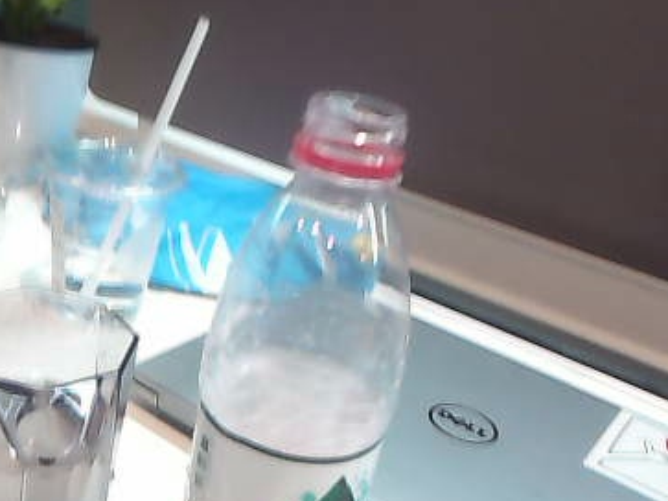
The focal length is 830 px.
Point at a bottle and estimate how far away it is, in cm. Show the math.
Pixel: (306, 345)
Opposite edges: (198, 391), (385, 425)
Size in the image = sqrt((385 - 198)^2 + (425 - 391)^2) = 190 px
Physical size ≈ 5.9 cm
Depth = focal length * physical size / size in the image = 830 * 5.9 / 190 = 25.8 cm
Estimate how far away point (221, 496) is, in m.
0.261
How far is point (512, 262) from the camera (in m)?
0.729
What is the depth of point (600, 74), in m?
0.687
